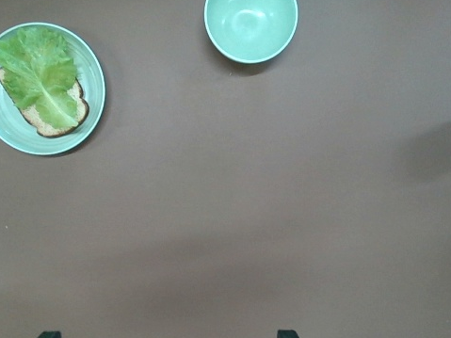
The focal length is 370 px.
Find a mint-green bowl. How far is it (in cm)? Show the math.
Position in the image: (251, 13)
Endpoints: (204, 16), (297, 16)
Span in pixels = 297 - 204 = 93 px
Physical span ≈ 13.5 cm
Depth = focal length * physical span / span in pixels = 370 * 13.5 / 93 = 53.7 cm
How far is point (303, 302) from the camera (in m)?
0.63
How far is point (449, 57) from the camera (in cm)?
57.7
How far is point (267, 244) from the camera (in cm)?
61.5
